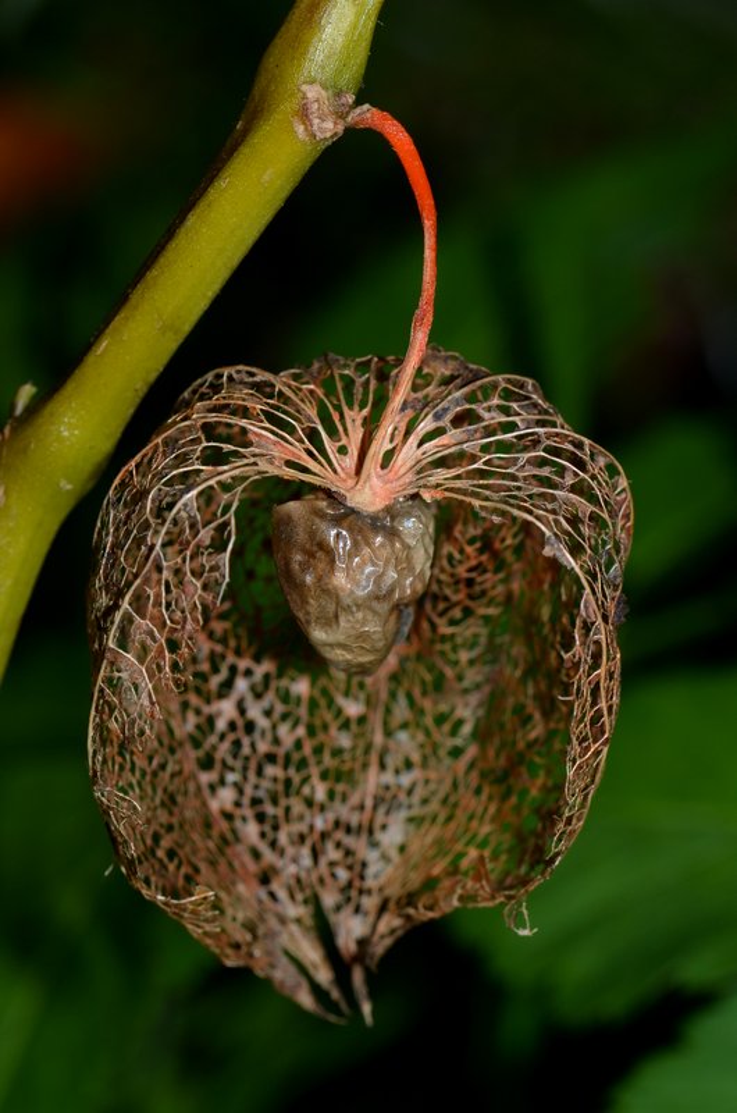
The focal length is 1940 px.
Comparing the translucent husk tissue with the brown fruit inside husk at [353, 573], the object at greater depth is the translucent husk tissue.
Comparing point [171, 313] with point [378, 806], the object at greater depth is point [378, 806].
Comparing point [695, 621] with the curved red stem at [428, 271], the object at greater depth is point [695, 621].
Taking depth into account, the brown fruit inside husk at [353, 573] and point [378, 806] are one inch apart.
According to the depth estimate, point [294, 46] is five inches from the camera.
